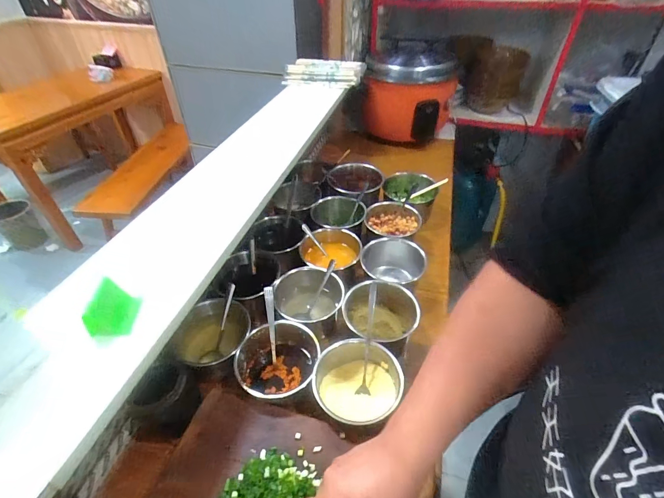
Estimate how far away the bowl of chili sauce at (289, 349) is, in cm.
57.8
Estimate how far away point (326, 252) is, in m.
0.735
